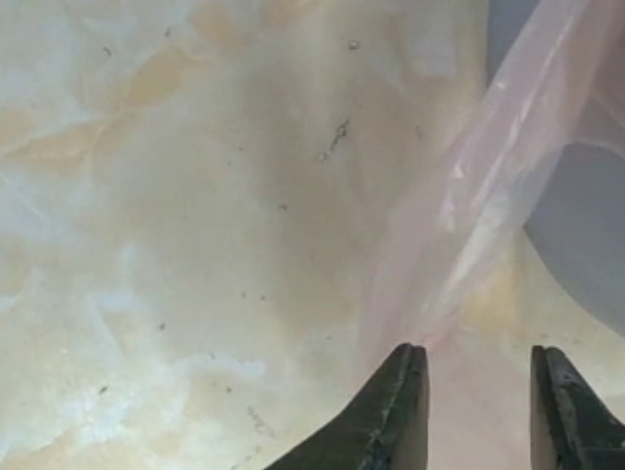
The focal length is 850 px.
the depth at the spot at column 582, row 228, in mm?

around 215 millimeters

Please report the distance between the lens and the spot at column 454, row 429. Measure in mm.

around 229 millimeters

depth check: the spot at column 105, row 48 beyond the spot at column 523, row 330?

no

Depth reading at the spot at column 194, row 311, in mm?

around 198 millimeters

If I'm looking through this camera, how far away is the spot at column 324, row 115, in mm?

around 198 millimeters

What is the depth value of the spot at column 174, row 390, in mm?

around 201 millimeters

